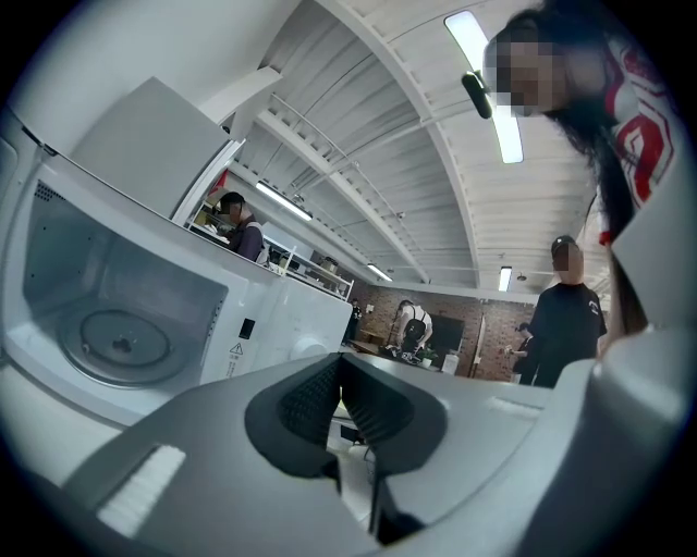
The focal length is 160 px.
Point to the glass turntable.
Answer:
(114, 346)

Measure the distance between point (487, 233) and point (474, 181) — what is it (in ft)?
3.48

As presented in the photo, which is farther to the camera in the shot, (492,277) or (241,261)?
(492,277)

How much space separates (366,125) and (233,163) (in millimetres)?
2446

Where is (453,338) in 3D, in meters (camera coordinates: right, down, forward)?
(2.440, 1.443, 3.209)

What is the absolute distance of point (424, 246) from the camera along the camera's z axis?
3140 mm

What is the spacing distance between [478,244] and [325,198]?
2.83 m

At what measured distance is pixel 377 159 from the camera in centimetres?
170.5

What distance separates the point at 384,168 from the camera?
179.3cm

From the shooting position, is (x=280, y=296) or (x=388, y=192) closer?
(x=280, y=296)

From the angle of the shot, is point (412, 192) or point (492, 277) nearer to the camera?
point (412, 192)

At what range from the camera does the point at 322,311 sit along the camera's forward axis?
0.17 meters

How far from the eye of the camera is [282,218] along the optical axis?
131.28 inches

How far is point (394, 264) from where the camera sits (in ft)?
13.32

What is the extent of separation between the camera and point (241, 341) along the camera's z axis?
5.52 inches

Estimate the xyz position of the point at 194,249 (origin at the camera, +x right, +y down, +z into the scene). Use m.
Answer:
(-0.132, -0.023, 0.112)

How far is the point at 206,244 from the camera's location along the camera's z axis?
118 millimetres

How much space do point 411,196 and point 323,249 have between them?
8.106ft
